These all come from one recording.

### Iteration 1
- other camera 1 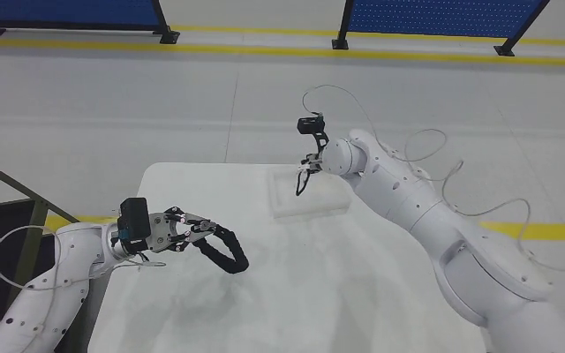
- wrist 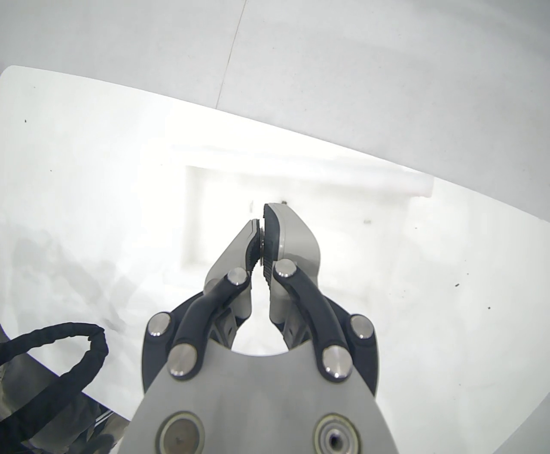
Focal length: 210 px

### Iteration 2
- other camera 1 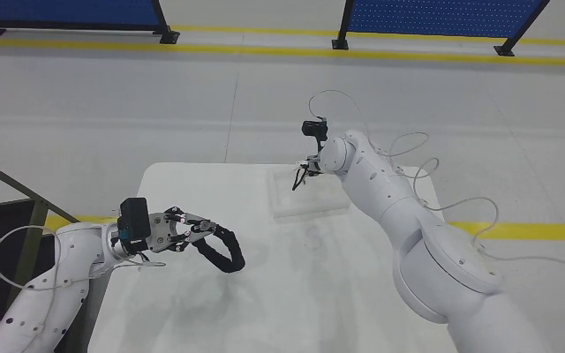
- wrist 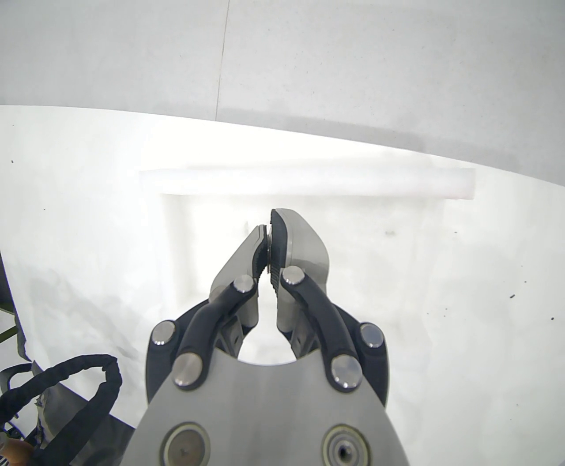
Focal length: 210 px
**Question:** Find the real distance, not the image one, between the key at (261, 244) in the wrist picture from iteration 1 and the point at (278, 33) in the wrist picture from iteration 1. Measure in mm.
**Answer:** The distance separating the key at (261, 244) in the wrist picture from iteration 1 and the point at (278, 33) in the wrist picture from iteration 1 is roughly 921 mm.

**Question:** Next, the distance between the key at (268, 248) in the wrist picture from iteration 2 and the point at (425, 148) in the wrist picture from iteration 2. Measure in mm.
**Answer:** The segment joining the key at (268, 248) in the wrist picture from iteration 2 and the point at (425, 148) in the wrist picture from iteration 2 has a length of 756 mm.

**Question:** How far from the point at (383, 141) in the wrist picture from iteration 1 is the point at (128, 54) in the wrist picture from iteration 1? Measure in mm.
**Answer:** The distance from the point at (128, 54) in the wrist picture from iteration 1 to the point at (383, 141) in the wrist picture from iteration 1 is 1080 mm.

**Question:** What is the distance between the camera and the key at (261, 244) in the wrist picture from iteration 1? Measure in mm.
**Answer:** The key at (261, 244) in the wrist picture from iteration 1 appears at a camera distance of 119 mm.

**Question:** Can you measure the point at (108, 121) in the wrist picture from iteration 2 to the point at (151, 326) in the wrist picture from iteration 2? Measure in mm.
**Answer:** The vector from the point at (108, 121) in the wrist picture from iteration 2 to the point at (151, 326) in the wrist picture from iteration 2 has a length of 275 mm.

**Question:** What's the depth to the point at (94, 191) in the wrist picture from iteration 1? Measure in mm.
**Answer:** The point at (94, 191) in the wrist picture from iteration 1 has a depth from the camera of 291 mm.

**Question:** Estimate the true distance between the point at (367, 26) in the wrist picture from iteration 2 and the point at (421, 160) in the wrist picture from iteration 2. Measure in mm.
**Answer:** From the point at (367, 26) in the wrist picture from iteration 2 to the point at (421, 160) in the wrist picture from iteration 2 it is 733 mm.

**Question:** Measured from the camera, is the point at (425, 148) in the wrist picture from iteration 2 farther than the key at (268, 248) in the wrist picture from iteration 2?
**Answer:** Yes.

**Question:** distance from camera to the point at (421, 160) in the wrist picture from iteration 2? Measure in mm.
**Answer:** The scene depth at the point at (421, 160) in the wrist picture from iteration 2 is 162 mm.

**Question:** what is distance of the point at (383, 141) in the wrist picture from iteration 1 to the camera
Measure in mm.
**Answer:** The point at (383, 141) in the wrist picture from iteration 1 is at a depth of 726 mm.

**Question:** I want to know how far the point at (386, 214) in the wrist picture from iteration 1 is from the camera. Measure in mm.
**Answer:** The point at (386, 214) in the wrist picture from iteration 1 has a depth from the camera of 209 mm.

